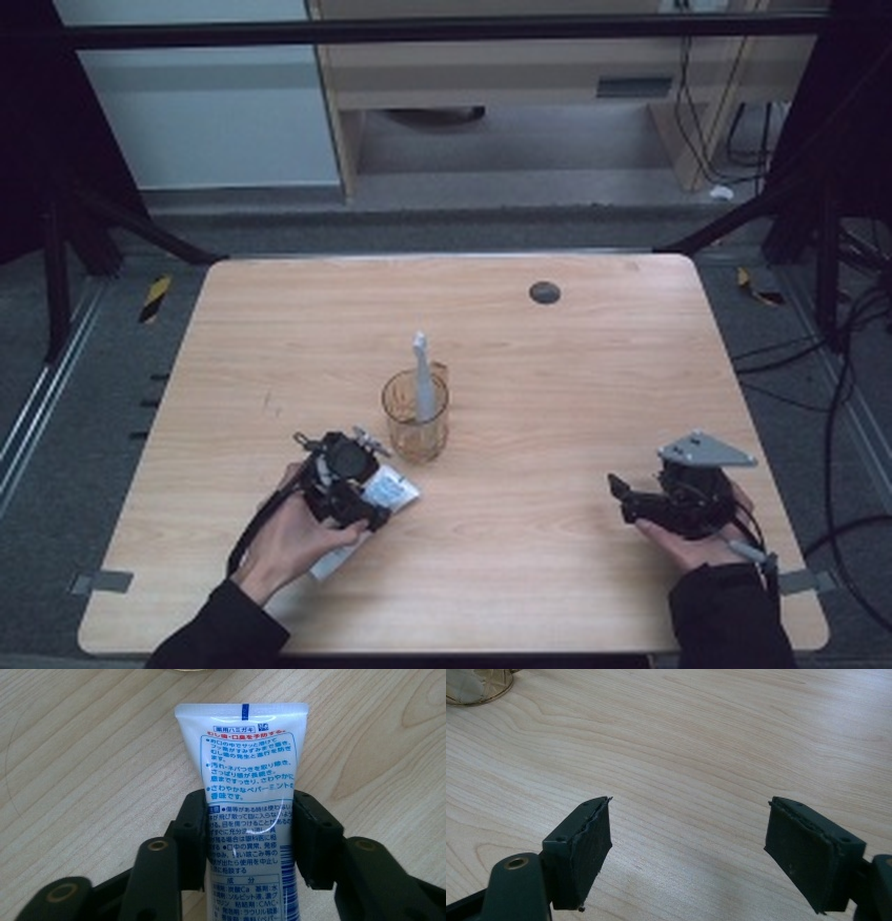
the desk at 79,774 to point 244,730 dist: 0.086 m
distance from camera to the tube at 247,811: 0.079 m
estimated 3D distance, the tube at 247,811 to point 409,770: 0.102 m
camera depth of point 444,780: 0.121 m
3D distance between point 46,818 and point 212,782: 0.089 m
farthest of point 212,782 and the desk at 79,774: The desk at 79,774
measured distance point 273,836 to point 167,706: 0.085 m
